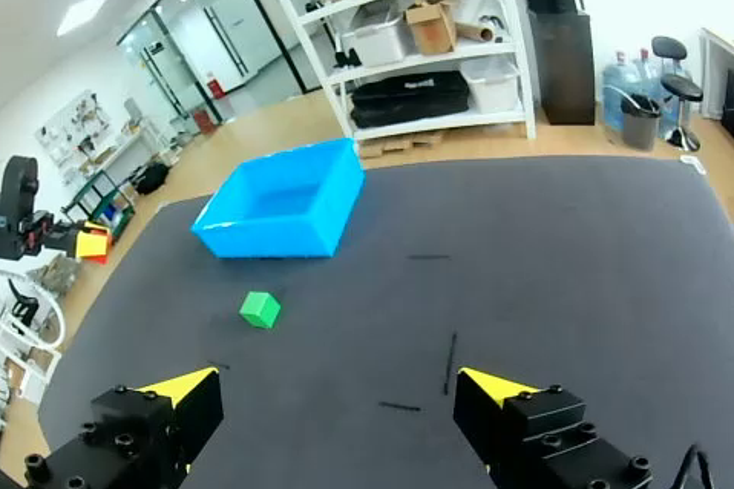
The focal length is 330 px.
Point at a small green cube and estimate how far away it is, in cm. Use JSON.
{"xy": [262, 307], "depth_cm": 35.2}
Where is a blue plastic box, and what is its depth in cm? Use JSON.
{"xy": [282, 204], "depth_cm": 52.8}
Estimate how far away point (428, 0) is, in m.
1.209
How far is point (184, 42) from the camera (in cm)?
325.5
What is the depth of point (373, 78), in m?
1.891
